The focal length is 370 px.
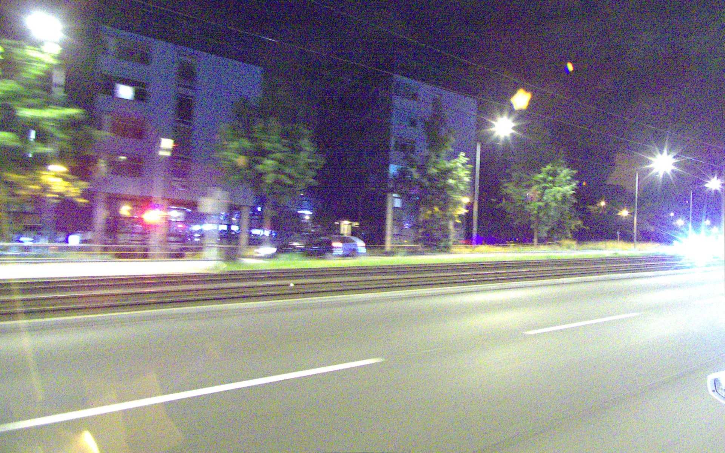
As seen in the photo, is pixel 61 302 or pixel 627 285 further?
pixel 627 285

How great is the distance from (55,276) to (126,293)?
5.25 metres

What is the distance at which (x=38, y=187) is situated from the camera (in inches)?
964

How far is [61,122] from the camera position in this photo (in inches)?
850

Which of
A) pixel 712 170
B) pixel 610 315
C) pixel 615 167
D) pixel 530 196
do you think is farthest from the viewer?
pixel 615 167

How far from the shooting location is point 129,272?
1202cm

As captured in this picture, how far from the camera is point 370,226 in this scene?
53.8 m

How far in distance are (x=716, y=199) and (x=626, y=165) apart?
45407 millimetres

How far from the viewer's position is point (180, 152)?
117 feet

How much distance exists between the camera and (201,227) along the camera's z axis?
1663 inches

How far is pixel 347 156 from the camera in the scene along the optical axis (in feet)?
189

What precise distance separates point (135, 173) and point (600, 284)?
44900 millimetres

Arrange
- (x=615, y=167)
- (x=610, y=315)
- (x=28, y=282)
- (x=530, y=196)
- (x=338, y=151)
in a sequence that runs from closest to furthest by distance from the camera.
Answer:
(x=610, y=315), (x=28, y=282), (x=530, y=196), (x=338, y=151), (x=615, y=167)

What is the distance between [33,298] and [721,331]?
11865 mm

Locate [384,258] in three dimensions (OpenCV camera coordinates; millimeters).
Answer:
(889, 1269, 17149)

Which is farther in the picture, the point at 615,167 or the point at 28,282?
the point at 615,167

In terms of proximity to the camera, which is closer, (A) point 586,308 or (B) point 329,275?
(A) point 586,308

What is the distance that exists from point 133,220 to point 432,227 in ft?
102

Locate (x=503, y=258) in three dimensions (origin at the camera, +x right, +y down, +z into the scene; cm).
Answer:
(755, 153, 2024)

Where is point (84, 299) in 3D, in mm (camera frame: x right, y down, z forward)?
(-5616, 1354, 7425)

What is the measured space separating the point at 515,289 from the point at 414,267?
5.39m

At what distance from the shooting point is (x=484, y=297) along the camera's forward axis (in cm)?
801

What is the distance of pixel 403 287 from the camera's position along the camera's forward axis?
8324 millimetres
